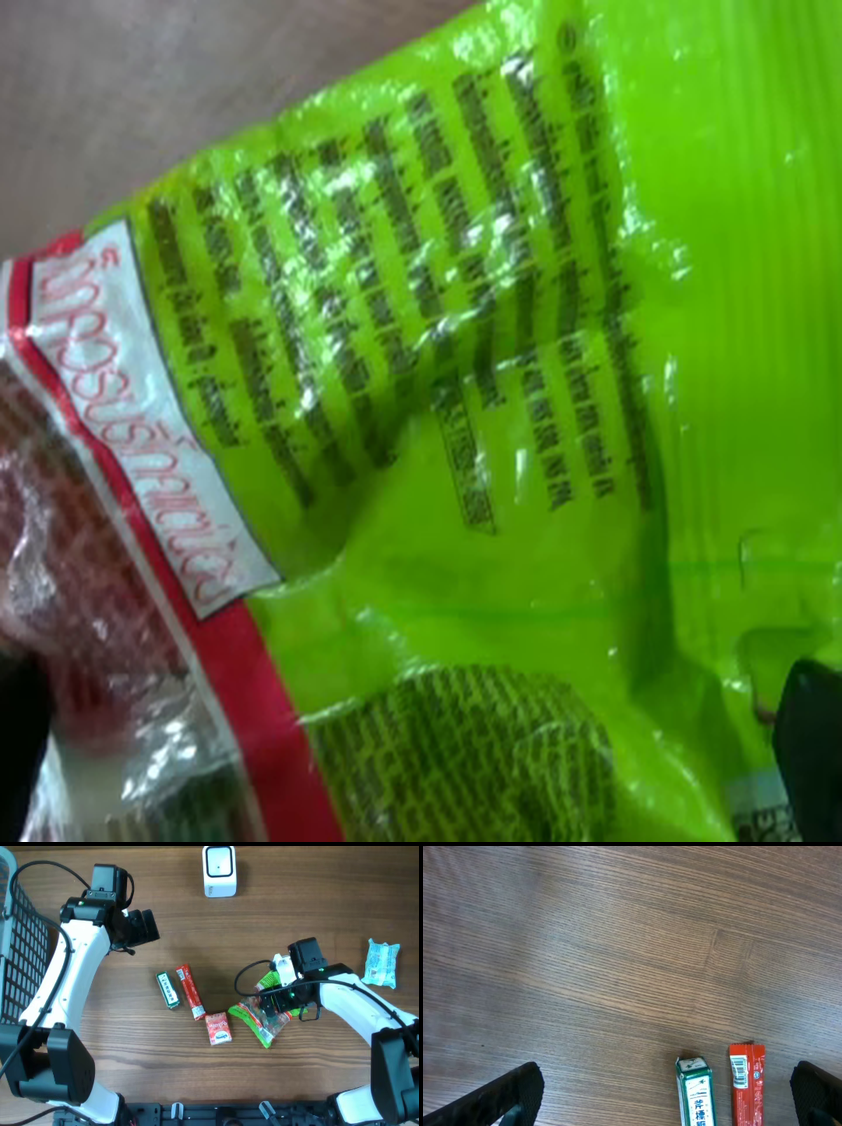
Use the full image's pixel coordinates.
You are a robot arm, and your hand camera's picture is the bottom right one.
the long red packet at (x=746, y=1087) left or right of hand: Right.
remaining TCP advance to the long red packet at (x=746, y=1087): 0.108 m.
